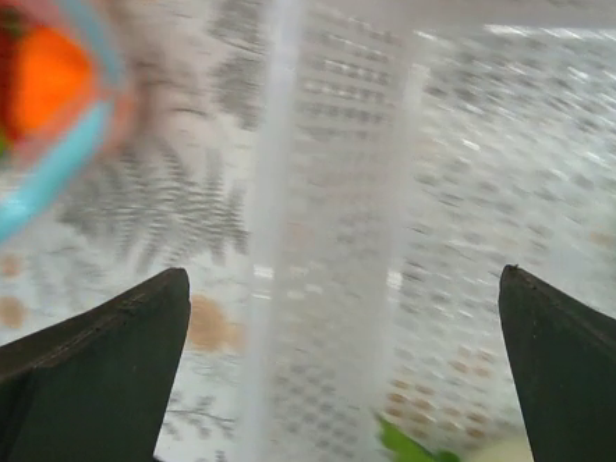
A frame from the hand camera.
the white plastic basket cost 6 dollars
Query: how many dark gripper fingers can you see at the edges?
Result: there are two dark gripper fingers.
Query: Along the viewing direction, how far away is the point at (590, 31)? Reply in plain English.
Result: 259 mm.
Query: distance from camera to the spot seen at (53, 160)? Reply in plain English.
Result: I'd estimate 232 mm.
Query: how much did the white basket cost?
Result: the white basket cost 6 dollars.
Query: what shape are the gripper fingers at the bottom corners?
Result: they're wedge-like, narrowing to rounded tips.
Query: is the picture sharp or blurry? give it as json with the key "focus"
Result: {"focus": "blurry"}
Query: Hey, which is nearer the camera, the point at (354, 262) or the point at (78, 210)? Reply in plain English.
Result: The point at (354, 262) is nearer the lens.
